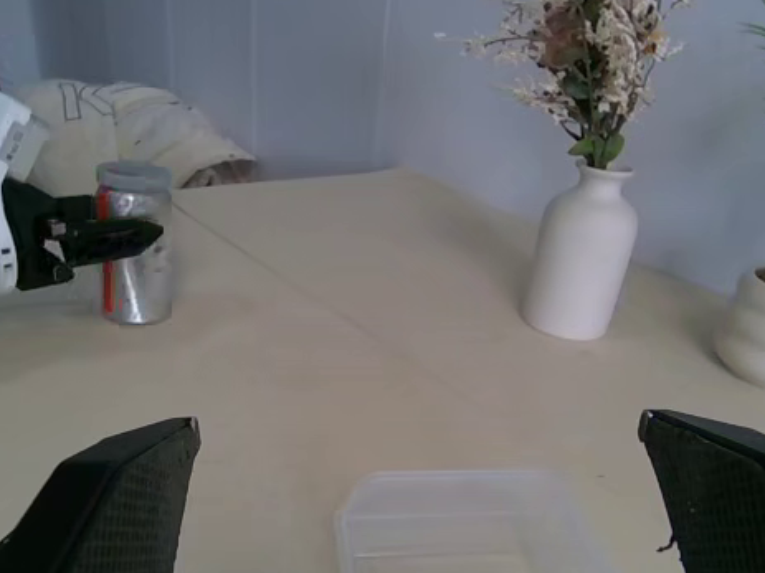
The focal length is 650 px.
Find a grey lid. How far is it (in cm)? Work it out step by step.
Position in the image: (124, 175)
Edges: (98, 176), (171, 176)
Size in the image = 171 − 98 = 73 px
True size ≈ 5.1 cm
Distance from the camera = focal length × true size / size in the image = 650 × 5.1 / 73 = 45.4 cm
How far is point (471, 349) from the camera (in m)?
0.54
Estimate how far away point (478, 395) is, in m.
0.48
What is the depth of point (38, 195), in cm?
41.2
